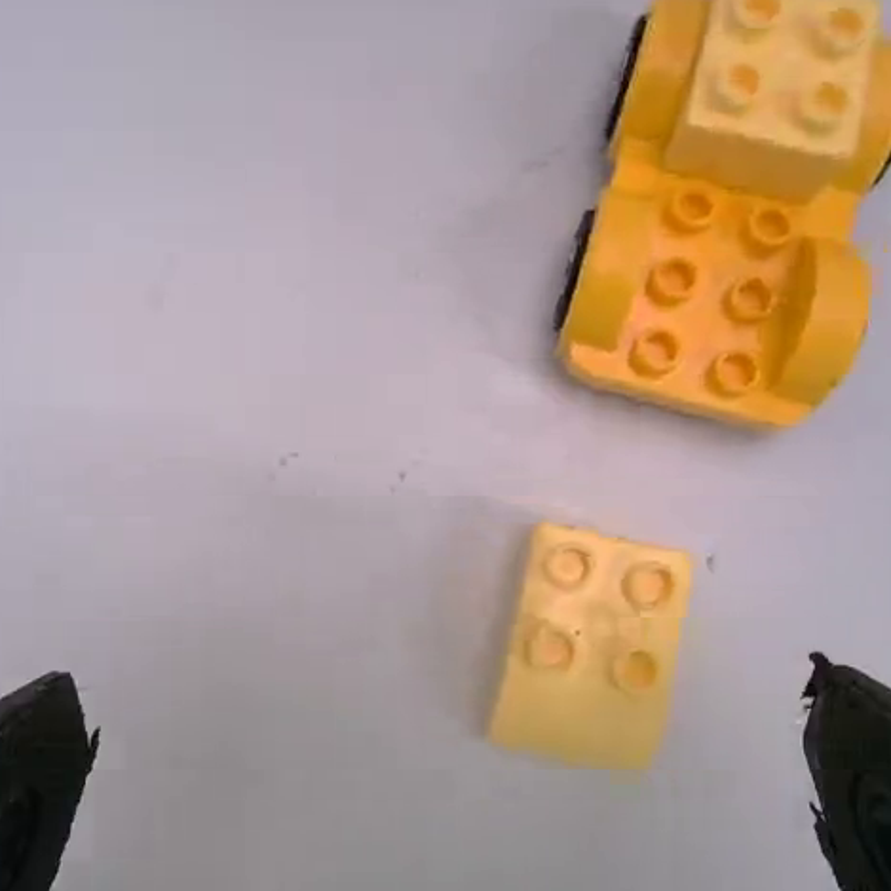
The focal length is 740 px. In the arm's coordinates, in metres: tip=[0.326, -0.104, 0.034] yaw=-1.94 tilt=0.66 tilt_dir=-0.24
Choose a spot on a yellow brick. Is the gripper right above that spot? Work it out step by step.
Yellow brick: pixel (595, 644)
Spot straight below the gripper: (478, 661)
Offset right in the picture ≈ 0.024 m
Offset up in the picture ≈ 0.005 m
Picture right, in the arm's axes = (cos(yaw), sin(yaw)) = (cos(-1.94), sin(-1.94)) = (-0.361, -0.933)
Picture up, in the arm's axes = (-sin(yaw), cos(yaw)) = (0.933, -0.361)
Move = offset right × picture right + offset up × picture up = 0.024 × (-0.361, -0.933) + 0.005 × (0.933, -0.361) = (-0.004, -0.024) m
Goal = tip + move = (0.326, -0.104) + (-0.004, -0.024) = (0.322, -0.128) m
Length of the move = √((-0.004)² + (-0.024)²) = 0.024 m
Lined up (within 0.02 m)? 0.024 ≥ 0.02, so no
